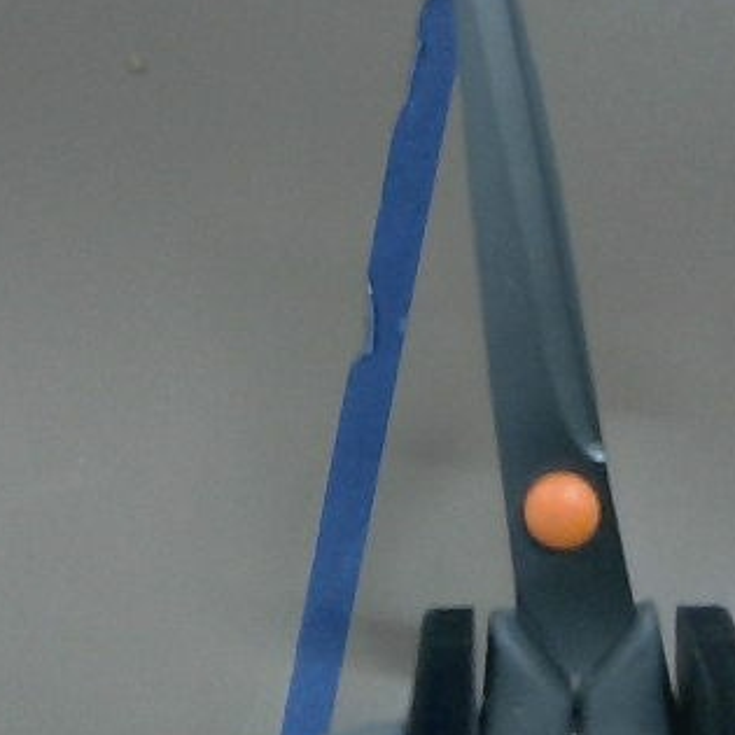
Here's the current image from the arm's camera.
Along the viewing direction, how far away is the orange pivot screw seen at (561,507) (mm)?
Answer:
146 mm
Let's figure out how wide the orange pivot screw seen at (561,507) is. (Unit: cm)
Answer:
1.0 cm
